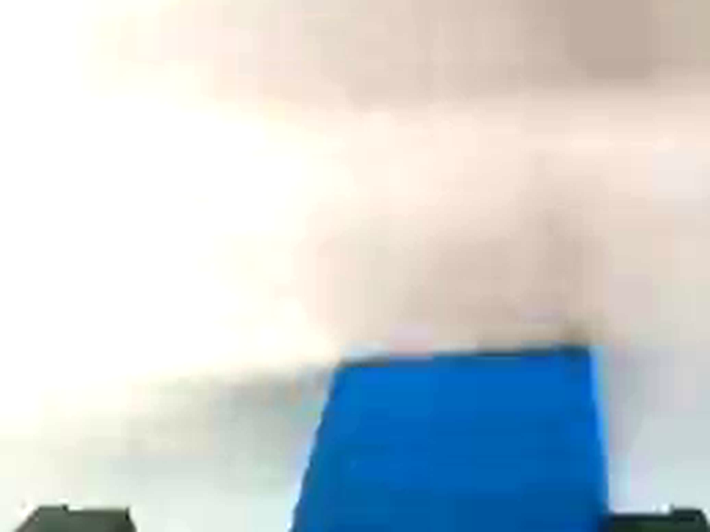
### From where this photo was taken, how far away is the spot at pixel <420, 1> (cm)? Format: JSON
{"estimate_cm": 17.1}

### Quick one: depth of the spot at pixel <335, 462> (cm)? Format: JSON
{"estimate_cm": 17.8}

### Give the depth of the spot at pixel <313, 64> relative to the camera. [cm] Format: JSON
{"estimate_cm": 17.9}

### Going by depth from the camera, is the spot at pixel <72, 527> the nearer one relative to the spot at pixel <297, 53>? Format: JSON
{"estimate": true}

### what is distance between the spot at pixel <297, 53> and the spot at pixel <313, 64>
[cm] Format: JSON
{"estimate_cm": 0.3}

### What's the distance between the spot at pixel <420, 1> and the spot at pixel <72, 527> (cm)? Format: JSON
{"estimate_cm": 9.5}

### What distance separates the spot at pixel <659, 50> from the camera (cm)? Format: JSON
{"estimate_cm": 17.0}

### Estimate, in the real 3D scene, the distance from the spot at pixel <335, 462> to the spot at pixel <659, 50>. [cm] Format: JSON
{"estimate_cm": 8.7}

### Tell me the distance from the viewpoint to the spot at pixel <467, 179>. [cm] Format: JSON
{"estimate_cm": 18.5}

